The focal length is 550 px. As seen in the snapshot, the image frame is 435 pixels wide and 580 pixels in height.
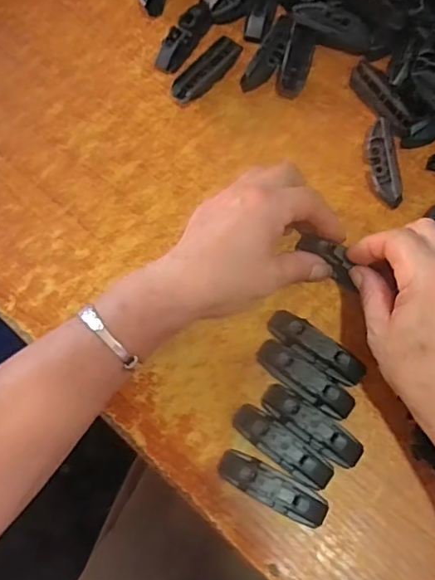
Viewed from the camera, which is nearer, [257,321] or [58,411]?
[58,411]

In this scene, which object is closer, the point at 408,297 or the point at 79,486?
the point at 408,297

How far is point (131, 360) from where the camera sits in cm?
32.6

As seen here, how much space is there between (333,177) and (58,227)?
8.63 inches

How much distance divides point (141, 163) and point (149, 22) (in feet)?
0.469

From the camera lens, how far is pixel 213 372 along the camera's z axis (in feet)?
1.281

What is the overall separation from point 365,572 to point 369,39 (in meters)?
0.408

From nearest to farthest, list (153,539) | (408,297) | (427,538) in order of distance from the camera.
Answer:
1. (408,297)
2. (427,538)
3. (153,539)

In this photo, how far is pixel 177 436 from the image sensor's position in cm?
37.6

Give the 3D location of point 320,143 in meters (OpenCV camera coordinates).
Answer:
(0.085, -0.120, 0.444)

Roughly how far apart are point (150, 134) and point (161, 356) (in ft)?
0.611

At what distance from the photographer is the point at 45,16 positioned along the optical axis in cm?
49.1

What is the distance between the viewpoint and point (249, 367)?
1.278 feet

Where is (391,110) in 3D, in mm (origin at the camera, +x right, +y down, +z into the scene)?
(141, -146, 439)

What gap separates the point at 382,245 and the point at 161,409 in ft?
0.609

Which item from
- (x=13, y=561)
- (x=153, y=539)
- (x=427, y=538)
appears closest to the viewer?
(x=427, y=538)

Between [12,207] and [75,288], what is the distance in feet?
0.284

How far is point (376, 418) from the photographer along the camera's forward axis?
37.3 centimetres

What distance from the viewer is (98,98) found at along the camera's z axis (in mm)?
464

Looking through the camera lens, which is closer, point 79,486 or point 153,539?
point 153,539

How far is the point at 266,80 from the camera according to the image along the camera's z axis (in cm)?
46.0

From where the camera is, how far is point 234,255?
34.6 centimetres

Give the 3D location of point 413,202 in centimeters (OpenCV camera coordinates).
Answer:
(15.3, -6.9, 42.4)
